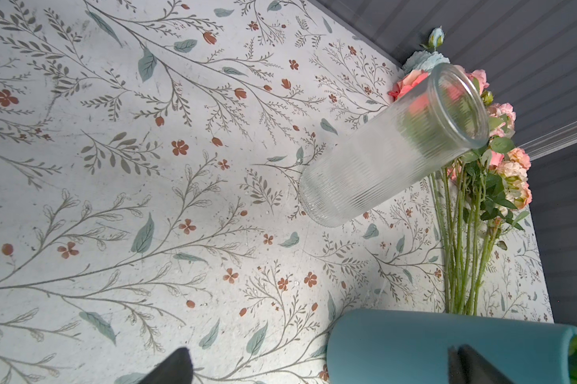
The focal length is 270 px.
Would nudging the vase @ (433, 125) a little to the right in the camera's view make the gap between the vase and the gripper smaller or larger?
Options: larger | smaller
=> larger
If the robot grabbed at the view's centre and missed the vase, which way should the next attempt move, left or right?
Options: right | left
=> right
